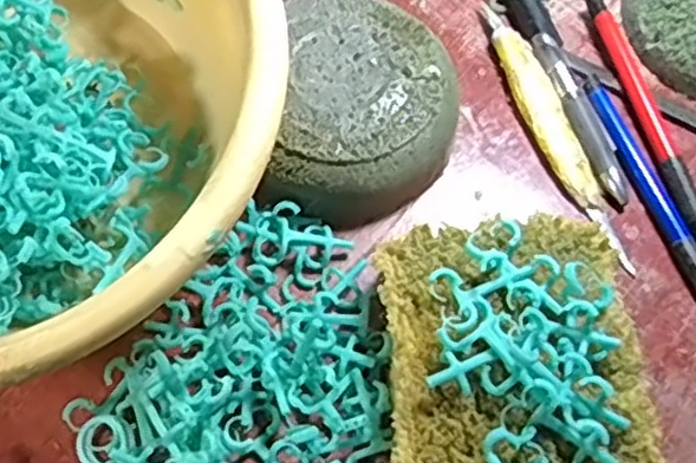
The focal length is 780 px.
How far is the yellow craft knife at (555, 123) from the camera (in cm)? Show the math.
Opposite edges: (490, 3), (627, 275)
Actual size across the view ≈ 14.1 cm
Size in pixels = √((627 - 490)² + (275 - 3)²) = 305 px
Depth = focal length · actual size / size in pixels = 780 · 14.1 / 305 = 36.1 cm
